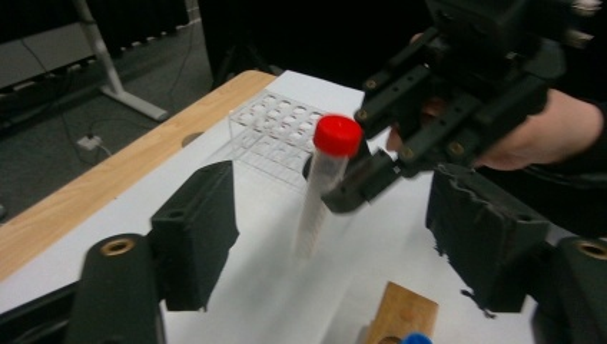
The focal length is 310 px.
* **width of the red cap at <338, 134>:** 2.0 cm
